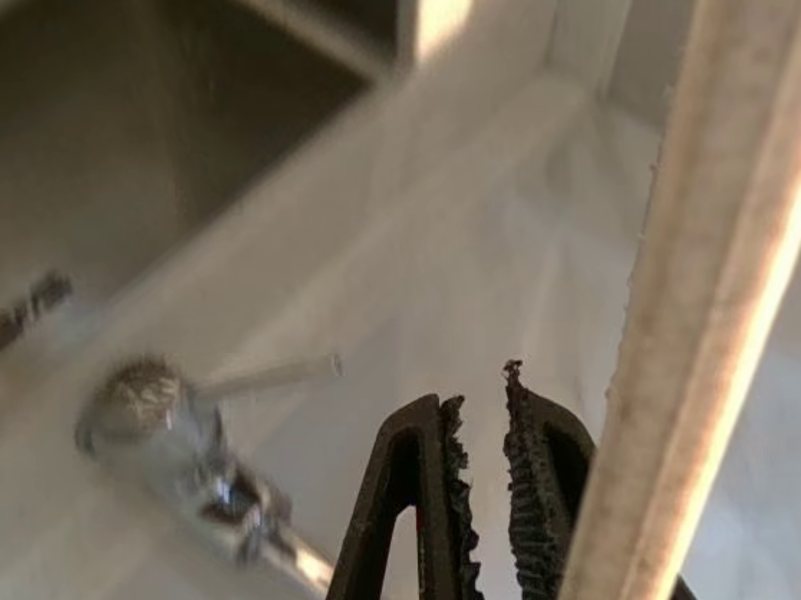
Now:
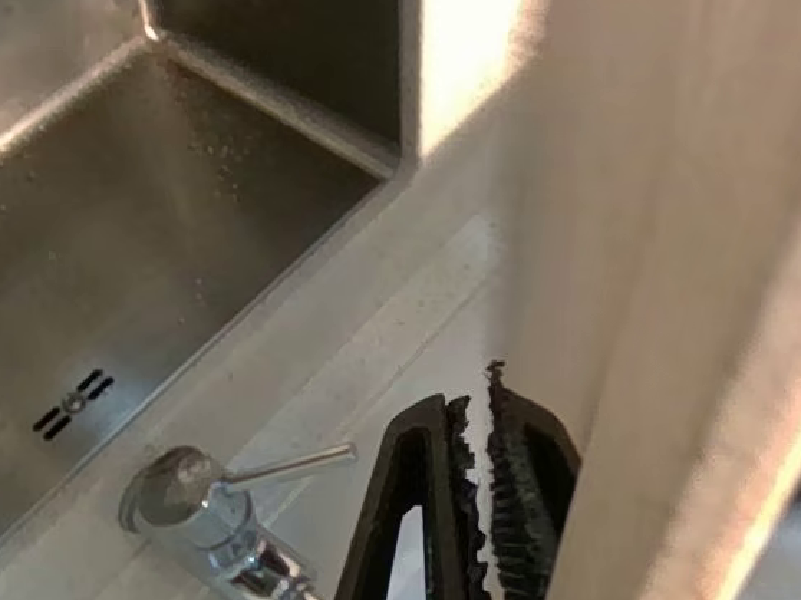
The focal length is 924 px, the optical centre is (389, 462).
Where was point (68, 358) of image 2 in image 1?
[20, 260]
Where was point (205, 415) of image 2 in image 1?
[174, 325]
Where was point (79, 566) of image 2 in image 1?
[29, 491]
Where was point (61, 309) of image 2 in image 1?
[14, 208]
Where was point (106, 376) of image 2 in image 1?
[64, 282]
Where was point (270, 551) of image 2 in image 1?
[241, 477]
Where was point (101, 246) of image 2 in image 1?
[61, 141]
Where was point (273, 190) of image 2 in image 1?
[253, 89]
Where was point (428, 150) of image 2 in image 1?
[425, 47]
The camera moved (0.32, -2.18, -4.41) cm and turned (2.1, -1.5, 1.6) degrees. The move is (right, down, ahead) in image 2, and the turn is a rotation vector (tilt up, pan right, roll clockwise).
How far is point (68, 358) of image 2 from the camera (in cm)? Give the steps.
Same point in image 1: (20, 260)
Lens distortion: small
With the camera's turn undone = (20, 260) rotated by (-2.1, 1.5, -1.6) degrees = (45, 307)
Disparity in y = 307 - 358 = -51 px
Pixels from centre = 307 - 462 = -155 px
Depth = (focal length * move down - pixels from centre * move ahead) / disparity = (924 * (-2.18) - (-155) * (-4.41)) / (-51) = (-2014.32 - 683.55) / (-51) = -2697.87 / (-51) = 52.9 cm
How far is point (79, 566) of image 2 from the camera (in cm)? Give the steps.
Same point in image 1: (29, 491)
Lens distortion: small
With the camera's turn undone = (29, 491) rotated by (-2.1, 1.5, -1.6) degrees = (57, 534)
Disparity in y = 534 - 566 = -32 px
Pixels from centre = 534 - 462 = 72 px
Depth = (focal length * move down - pixels from centre * move ahead) / disparity = (924 * (-2.18) - 72 * (-4.41)) / (-32) = (-2014.32 - (-317.52)) / (-32) = -1696.8 / (-32) = 53.0 cm
